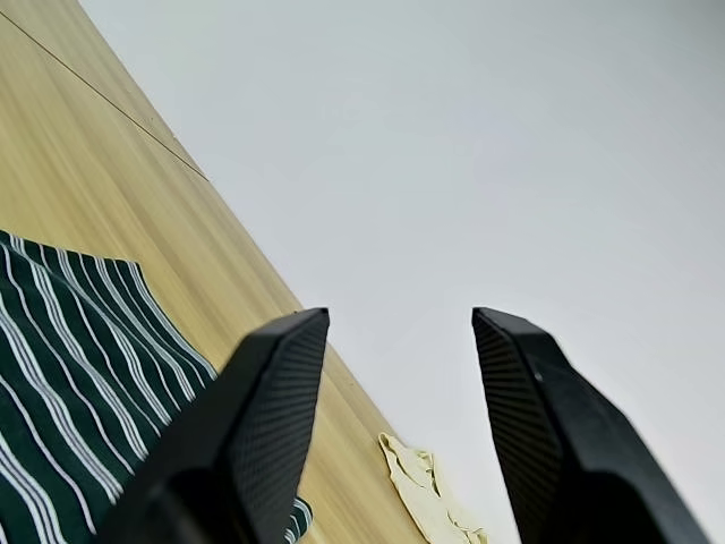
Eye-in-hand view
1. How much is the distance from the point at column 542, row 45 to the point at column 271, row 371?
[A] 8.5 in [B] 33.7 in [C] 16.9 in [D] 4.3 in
B
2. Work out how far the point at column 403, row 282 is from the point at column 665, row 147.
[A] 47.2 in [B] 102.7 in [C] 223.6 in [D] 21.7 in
D
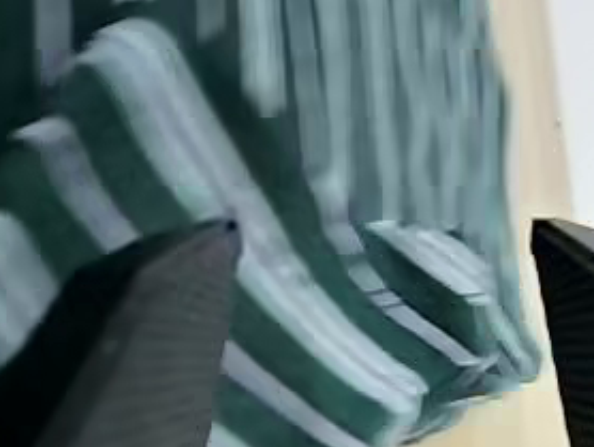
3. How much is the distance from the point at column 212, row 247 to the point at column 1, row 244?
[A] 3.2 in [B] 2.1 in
B
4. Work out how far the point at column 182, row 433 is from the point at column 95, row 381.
0.9 in
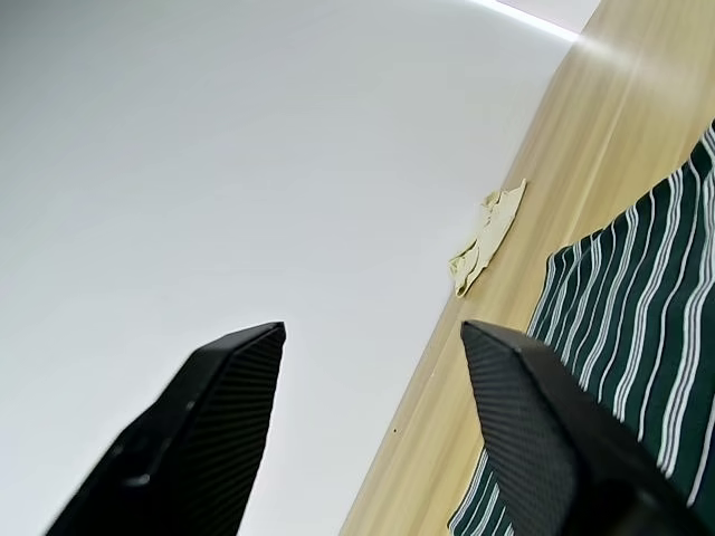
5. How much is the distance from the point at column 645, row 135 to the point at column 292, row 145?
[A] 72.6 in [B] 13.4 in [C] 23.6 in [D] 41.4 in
C
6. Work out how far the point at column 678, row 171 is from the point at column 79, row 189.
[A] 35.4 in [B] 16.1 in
A
